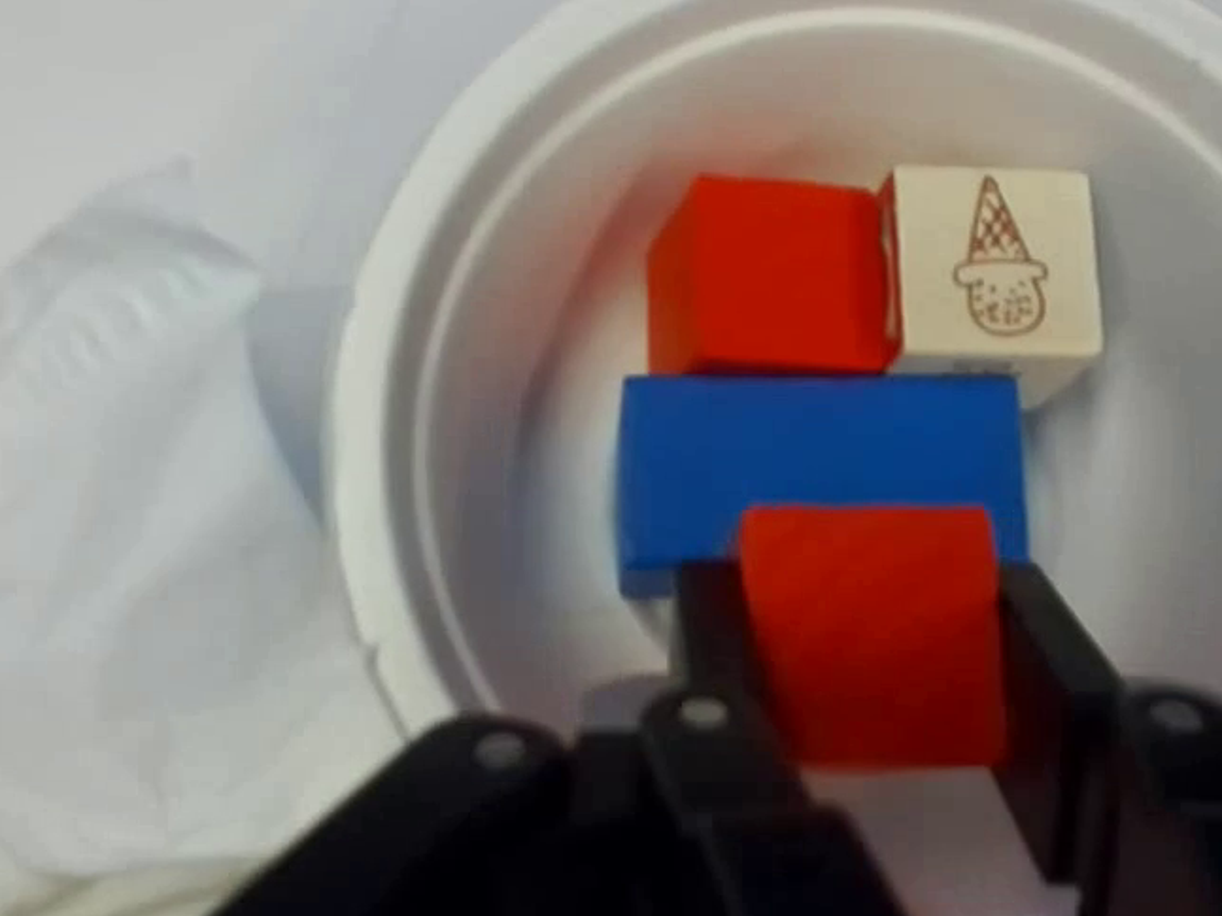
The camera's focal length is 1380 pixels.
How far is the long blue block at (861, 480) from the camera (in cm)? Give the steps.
True size ~ 6.2 cm
Endpoints: (613, 490), (1023, 475)
Size in the image = sqrt((1023 - 613)**2 + (490 - 475)**2) = 410 px
Depth = focal length * true size / size in the image = 1380 * 6.2 / 410 = 20.9 cm
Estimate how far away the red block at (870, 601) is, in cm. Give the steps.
True size ~ 3.0 cm
Endpoints: (866, 506), (877, 769)
Size in the image = sqrt((877 - 866)**2 + (769 - 506)**2) = 263 px
Depth = focal length * true size / size in the image = 1380 * 3.0 / 263 = 15.7 cm
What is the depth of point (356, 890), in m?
0.101
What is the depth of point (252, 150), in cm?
25.7
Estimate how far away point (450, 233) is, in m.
0.197
